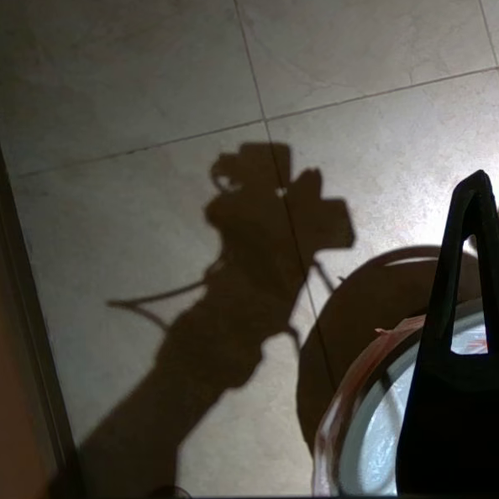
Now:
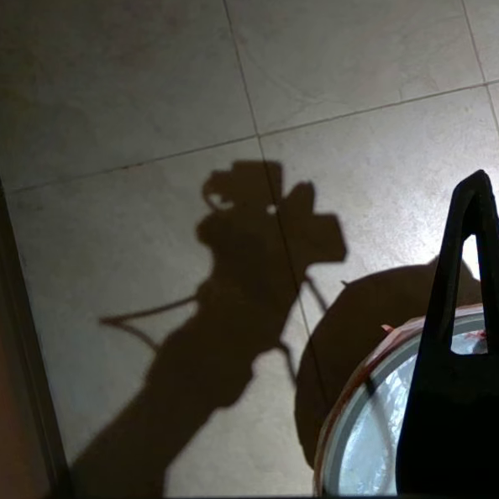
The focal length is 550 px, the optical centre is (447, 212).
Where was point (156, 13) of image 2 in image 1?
out of view
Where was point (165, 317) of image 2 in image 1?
[172, 303]
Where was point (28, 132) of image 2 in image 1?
[32, 115]
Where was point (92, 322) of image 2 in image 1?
[100, 307]
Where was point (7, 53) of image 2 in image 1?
[9, 34]
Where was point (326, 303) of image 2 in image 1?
[333, 288]
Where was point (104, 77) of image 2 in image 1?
[108, 59]
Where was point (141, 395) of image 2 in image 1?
[150, 376]
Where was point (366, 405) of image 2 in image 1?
[382, 400]
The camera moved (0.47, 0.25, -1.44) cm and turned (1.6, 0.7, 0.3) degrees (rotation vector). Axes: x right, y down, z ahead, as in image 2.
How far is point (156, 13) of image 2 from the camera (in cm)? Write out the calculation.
Match in image 1: out of view, so can't triangulate
Depth by eye ≈ 69.7 cm
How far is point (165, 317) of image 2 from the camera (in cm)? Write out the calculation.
Match in image 1: (172, 303)
Lens distortion: small
Without the rotation = (172, 303) rotated by (-1.6, -0.7, -0.3) degrees = (163, 321)
Parallax in y = 321 - 317 = 4 px, too small to triangulate
Depth by eye ≈ 66.9 cm
